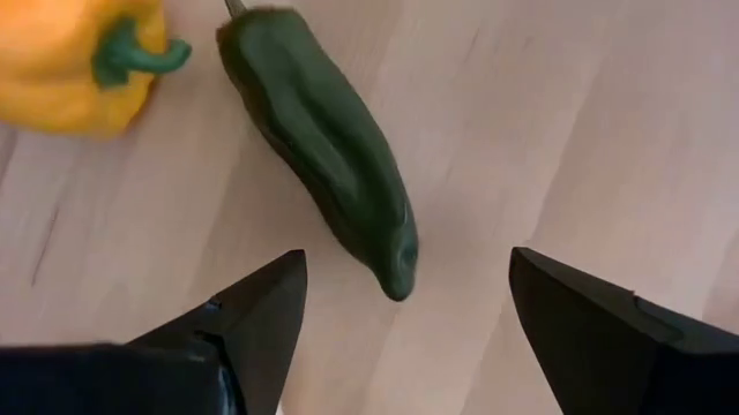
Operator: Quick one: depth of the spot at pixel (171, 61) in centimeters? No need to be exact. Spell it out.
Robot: Thirteen centimetres
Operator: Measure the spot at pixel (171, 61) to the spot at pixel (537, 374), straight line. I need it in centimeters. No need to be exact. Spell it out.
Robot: Twenty-one centimetres
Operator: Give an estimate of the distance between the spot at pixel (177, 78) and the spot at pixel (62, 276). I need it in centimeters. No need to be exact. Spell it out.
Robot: Ten centimetres
